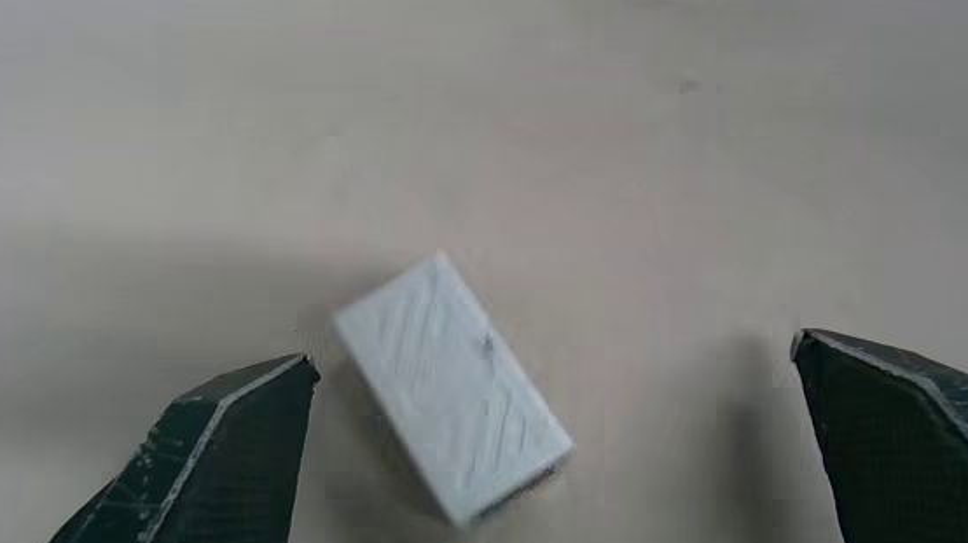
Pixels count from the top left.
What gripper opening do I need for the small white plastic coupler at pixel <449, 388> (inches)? Maybe 0.7 in.
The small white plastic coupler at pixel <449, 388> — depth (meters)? It's about 0.092 m away.
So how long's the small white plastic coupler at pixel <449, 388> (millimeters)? Roughly 34 mm at its longest.
